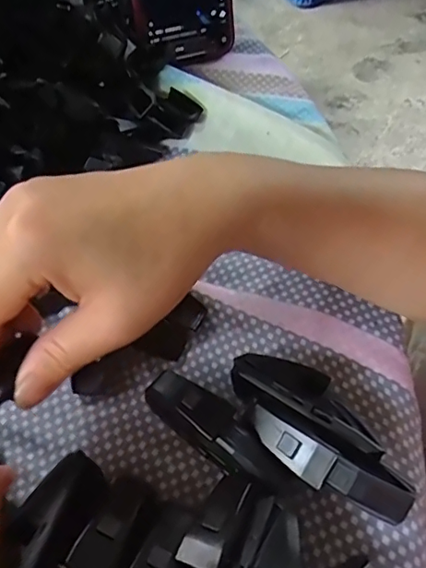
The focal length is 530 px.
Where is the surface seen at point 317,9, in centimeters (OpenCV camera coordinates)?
(40.7, -108.1, 209.5)

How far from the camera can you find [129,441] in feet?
0.796

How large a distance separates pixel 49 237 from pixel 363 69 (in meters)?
1.915

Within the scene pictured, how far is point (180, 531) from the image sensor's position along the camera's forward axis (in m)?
0.209

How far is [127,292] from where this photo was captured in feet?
0.598

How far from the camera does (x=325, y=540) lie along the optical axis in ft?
0.739

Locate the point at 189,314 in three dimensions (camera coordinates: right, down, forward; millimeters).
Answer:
(-13, 16, 273)

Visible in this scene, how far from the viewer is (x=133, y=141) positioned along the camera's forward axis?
34.9 centimetres

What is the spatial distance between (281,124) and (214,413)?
8.45 inches

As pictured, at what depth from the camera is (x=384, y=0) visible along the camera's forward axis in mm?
2153

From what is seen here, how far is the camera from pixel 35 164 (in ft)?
0.955

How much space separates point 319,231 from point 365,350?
3.11 inches

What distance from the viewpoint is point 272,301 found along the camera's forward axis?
288mm

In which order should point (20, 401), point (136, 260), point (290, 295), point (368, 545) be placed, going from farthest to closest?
point (290, 295), point (368, 545), point (20, 401), point (136, 260)

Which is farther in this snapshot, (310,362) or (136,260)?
(310,362)

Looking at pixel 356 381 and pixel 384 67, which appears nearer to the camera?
pixel 356 381

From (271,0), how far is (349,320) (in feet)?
7.410

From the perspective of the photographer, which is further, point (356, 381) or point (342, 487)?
point (356, 381)

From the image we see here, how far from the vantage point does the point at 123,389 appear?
0.256 m

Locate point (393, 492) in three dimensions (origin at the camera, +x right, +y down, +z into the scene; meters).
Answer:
(0.071, 0.083, 0.221)

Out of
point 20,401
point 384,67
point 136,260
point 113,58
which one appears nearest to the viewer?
point 136,260

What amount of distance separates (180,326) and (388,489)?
11.7 cm

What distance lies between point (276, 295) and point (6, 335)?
0.144m
